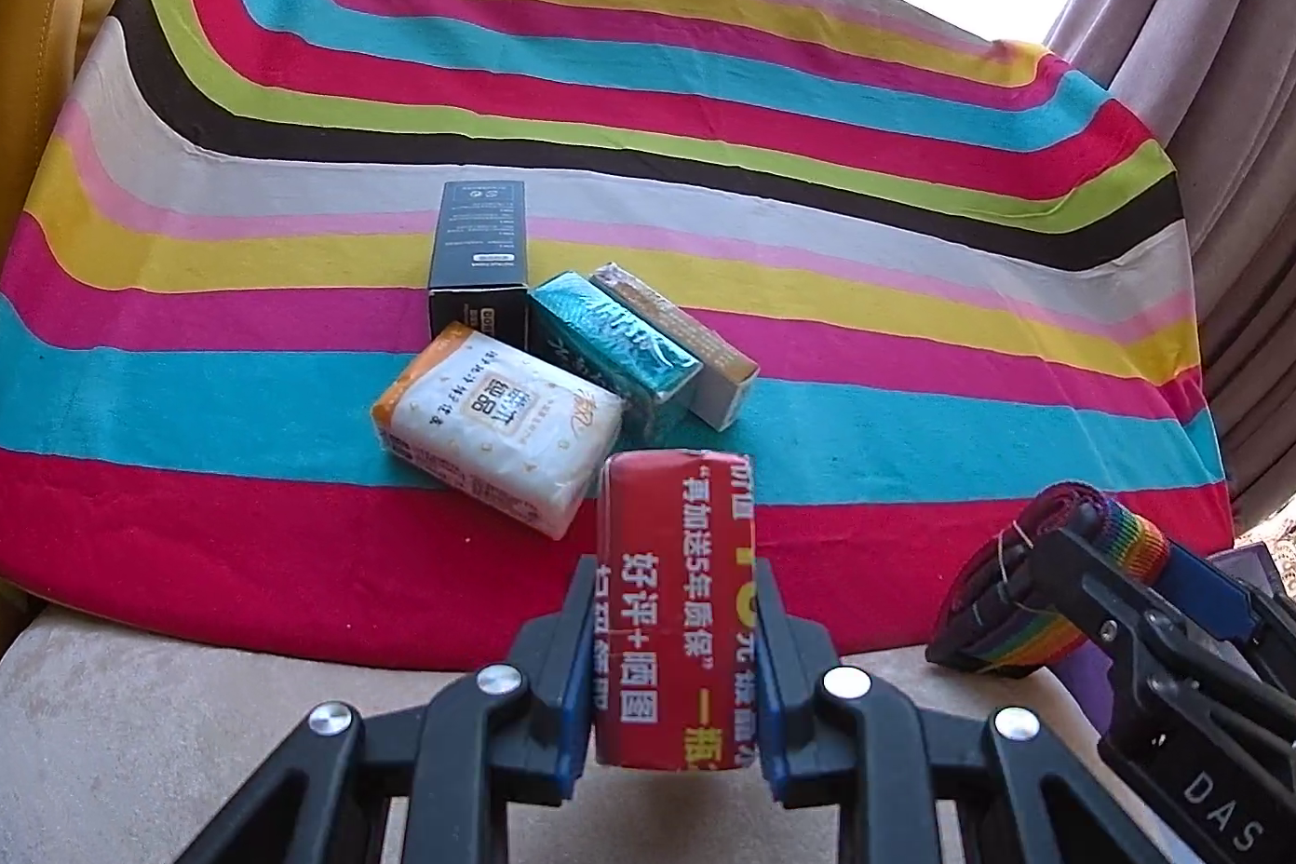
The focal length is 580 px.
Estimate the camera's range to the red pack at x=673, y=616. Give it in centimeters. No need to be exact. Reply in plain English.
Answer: Looking through the camera, the red pack at x=673, y=616 is about 9cm away.
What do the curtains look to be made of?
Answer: Soft woven fabric
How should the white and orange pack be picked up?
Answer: Grip it gently across its sides, since its soft plastic wrapping could squash or tear.
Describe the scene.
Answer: A black two-jawed gripper holds a red package with Chinese writing in front of a colourful striped cloth. A dark box, a soft white and orange pack, a shiny teal pack and a slim box lie close together on the cloth. Another gripper with a rainbow-coloured rolled strap is at the right, near some greyish curtains.
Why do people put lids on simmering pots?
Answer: To keep heat and steam in
